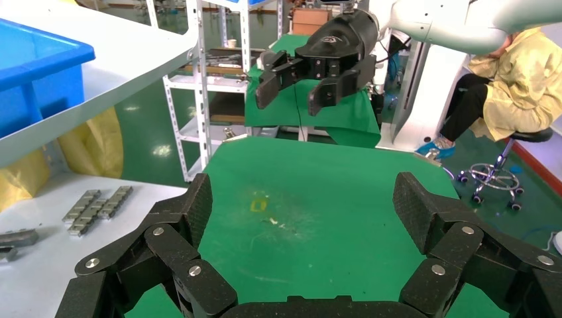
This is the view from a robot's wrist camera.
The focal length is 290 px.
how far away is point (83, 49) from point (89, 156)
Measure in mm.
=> It's about 601mm.
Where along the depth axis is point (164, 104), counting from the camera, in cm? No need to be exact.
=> The depth is 300cm.
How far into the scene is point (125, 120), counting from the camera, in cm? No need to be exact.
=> Estimated at 267cm.
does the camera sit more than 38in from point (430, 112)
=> Yep.
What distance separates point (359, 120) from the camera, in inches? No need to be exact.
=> Its depth is about 54in.
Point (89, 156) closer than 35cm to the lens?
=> Nope.
